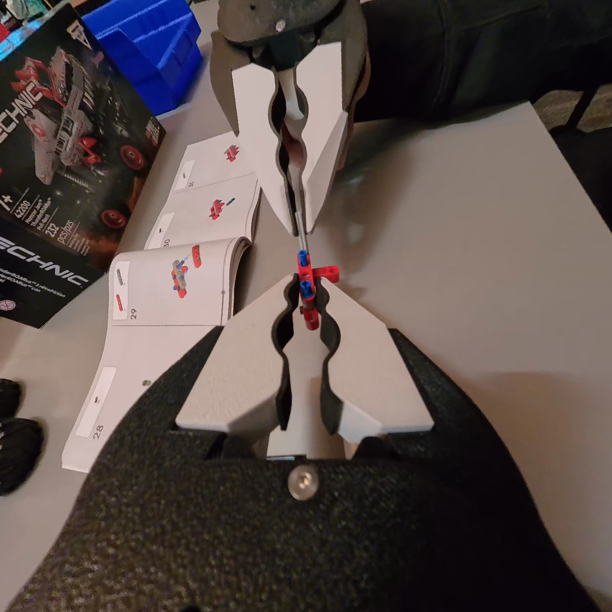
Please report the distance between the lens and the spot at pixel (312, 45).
In camera coordinates, the spot at pixel (312, 45) has a depth of 142 mm.
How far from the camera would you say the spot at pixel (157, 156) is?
In this image, the depth of the spot at pixel (157, 156) is roughly 370 mm.
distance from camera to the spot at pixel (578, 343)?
From the viewpoint of this photo, the spot at pixel (578, 343) is 134 mm away.
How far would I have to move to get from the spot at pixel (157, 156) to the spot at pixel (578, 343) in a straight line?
The distance from the spot at pixel (157, 156) to the spot at pixel (578, 343) is 487 mm.
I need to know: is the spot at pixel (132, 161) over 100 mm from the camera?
yes
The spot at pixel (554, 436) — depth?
The depth of the spot at pixel (554, 436) is 121 mm.
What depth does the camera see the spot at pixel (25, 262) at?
From the lens, the spot at pixel (25, 262) is about 235 mm away.
